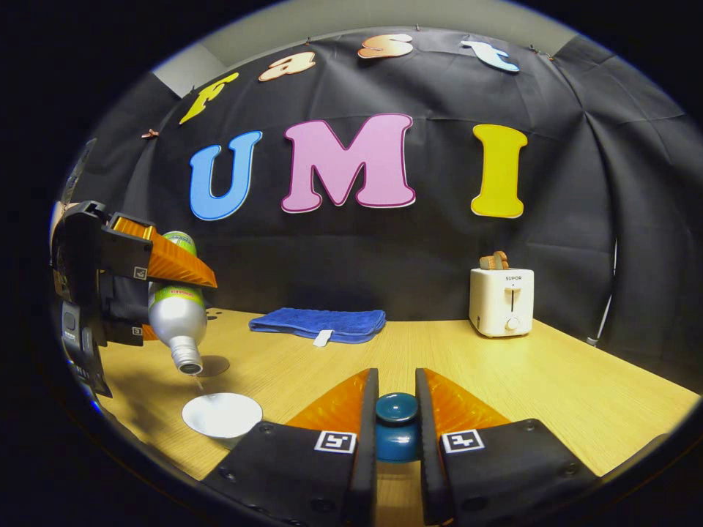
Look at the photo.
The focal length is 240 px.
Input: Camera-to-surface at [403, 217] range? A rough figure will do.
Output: 620 mm
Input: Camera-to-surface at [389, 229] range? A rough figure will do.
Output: 637 mm
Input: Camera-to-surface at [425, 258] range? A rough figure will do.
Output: 636 mm
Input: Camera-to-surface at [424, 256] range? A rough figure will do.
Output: 636 mm
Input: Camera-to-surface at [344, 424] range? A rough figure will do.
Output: 76 mm
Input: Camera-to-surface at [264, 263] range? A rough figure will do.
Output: 734 mm
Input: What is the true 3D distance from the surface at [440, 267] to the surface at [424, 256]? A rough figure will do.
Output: 60 mm
